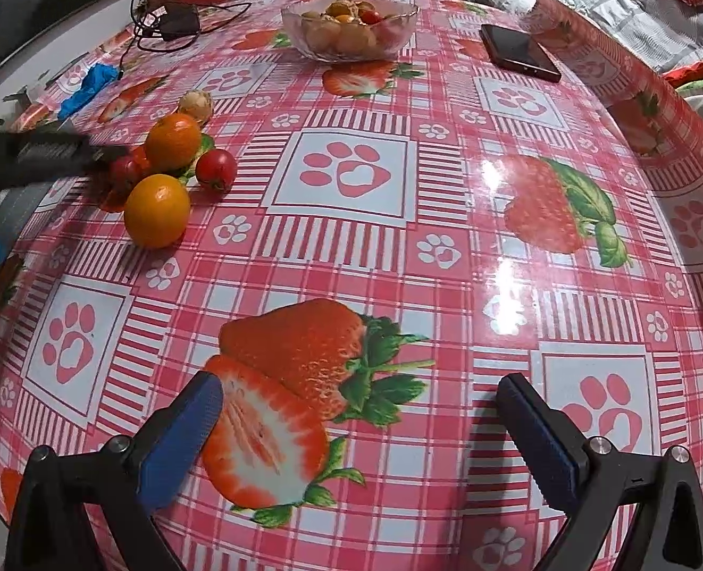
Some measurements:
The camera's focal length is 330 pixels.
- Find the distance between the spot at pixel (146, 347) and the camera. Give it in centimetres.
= 12.0
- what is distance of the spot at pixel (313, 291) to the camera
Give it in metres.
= 0.132
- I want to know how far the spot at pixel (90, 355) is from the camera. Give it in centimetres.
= 11.7
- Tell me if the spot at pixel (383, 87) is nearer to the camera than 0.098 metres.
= no
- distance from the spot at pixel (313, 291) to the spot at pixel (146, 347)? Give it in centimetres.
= 7.8
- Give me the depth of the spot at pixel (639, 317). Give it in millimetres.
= 119
